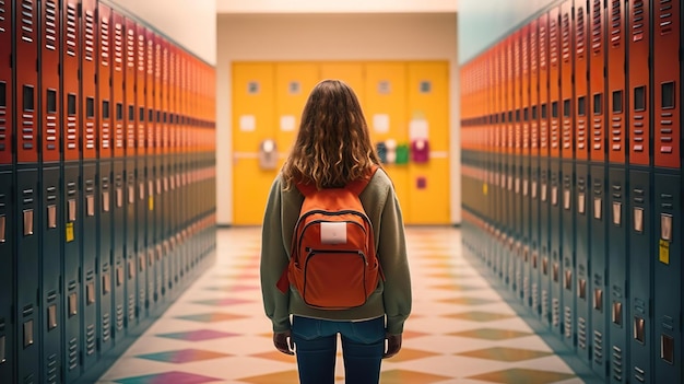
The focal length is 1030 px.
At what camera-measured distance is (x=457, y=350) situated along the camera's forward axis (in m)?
7.06

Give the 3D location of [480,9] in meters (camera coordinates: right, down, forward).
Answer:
(1.47, -1.94, 10.98)

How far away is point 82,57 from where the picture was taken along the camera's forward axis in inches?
228

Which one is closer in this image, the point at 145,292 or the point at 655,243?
the point at 655,243

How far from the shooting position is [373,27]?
16375mm

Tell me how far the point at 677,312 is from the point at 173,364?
135 inches

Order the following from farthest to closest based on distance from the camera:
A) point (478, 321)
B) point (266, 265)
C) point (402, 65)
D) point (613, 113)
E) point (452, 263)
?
point (402, 65)
point (452, 263)
point (478, 321)
point (613, 113)
point (266, 265)

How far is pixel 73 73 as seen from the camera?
5.58 meters

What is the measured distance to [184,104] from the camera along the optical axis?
1003 cm

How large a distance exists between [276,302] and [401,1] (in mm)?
11878

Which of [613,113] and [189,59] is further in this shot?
[189,59]

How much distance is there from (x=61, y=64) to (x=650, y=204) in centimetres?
299

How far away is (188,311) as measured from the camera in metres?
8.87

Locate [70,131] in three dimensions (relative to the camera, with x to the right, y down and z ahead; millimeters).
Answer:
(-1459, -323, 5543)

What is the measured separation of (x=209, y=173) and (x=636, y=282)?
774cm

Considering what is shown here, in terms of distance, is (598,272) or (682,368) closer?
(682,368)

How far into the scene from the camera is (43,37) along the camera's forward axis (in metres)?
4.94

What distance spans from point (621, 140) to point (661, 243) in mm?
804

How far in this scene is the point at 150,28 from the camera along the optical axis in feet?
26.9

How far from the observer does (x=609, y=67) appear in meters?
5.40

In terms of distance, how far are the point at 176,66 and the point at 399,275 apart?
6371 millimetres

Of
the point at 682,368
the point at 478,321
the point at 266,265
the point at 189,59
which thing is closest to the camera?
the point at 266,265

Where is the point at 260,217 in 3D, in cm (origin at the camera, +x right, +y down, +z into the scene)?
(-132, 41, 1672)
